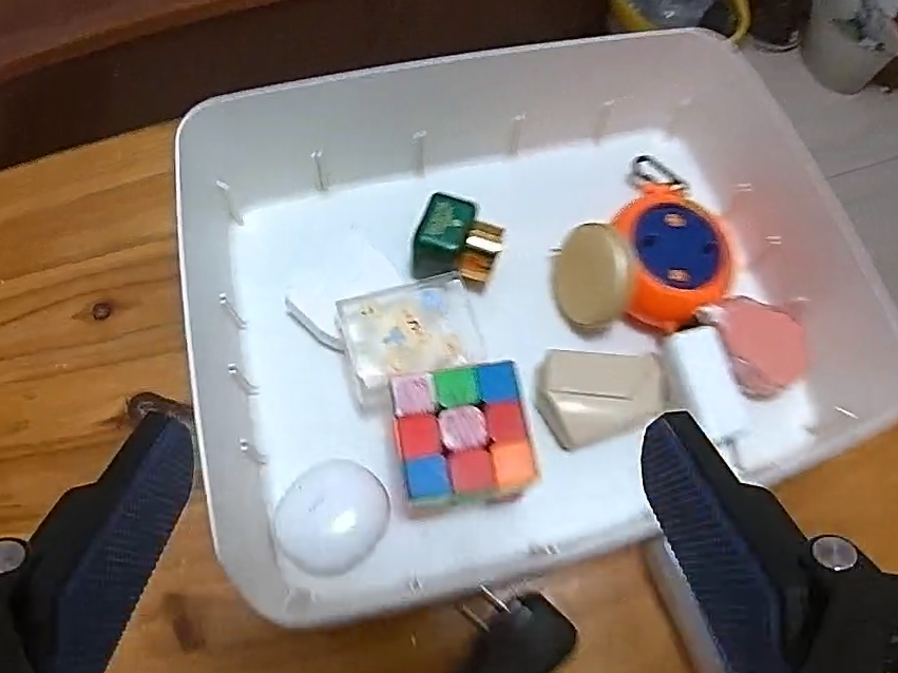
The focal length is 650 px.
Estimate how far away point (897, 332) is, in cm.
23.8
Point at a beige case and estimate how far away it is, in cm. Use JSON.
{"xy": [595, 393], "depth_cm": 29.0}
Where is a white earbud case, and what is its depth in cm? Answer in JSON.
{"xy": [332, 513], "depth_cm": 26.5}
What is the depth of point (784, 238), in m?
0.315
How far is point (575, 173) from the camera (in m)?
0.385
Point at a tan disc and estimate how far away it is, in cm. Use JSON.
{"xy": [590, 274], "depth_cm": 31.4}
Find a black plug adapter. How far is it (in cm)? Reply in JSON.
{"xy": [511, 656], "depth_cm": 23.3}
